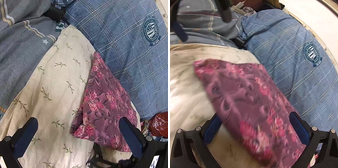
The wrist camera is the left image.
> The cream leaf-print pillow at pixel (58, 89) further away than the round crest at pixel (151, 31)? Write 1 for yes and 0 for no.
0
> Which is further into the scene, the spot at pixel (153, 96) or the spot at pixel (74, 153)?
The spot at pixel (153, 96)
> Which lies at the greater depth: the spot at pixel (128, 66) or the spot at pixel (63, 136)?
The spot at pixel (128, 66)
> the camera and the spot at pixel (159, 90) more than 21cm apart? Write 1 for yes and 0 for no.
1
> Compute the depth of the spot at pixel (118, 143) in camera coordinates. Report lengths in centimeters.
22.7cm
